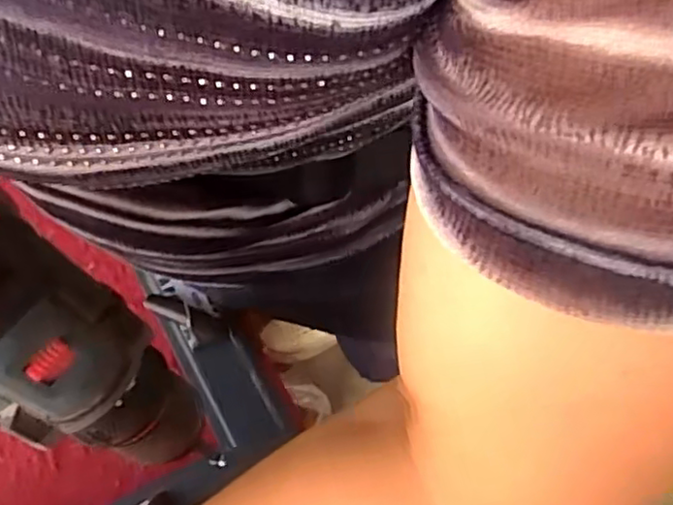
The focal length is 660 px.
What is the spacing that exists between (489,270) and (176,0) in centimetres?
7.3

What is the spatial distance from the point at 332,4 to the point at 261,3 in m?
0.013

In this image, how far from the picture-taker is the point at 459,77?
122 millimetres

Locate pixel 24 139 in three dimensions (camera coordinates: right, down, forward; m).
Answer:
(-0.066, -0.024, 0.153)

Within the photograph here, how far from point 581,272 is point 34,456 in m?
0.358

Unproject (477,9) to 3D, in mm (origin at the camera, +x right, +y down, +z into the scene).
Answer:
(24, -40, 110)

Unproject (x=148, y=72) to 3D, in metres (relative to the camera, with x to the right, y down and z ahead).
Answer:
(-0.035, -0.034, 0.134)

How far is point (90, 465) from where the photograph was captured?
1.227 ft

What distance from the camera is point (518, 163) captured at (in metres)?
0.113

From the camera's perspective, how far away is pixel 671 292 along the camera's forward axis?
0.342 ft

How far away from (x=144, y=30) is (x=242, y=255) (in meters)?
0.219

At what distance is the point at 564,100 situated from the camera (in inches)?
3.95

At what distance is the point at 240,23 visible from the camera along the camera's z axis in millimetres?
121

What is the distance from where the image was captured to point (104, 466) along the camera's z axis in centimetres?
37.4

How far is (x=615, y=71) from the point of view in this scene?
0.310ft

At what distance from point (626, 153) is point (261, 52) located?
0.222 ft

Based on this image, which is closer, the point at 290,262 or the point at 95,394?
the point at 95,394

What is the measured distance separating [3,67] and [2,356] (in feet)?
0.324

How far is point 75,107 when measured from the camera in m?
0.144
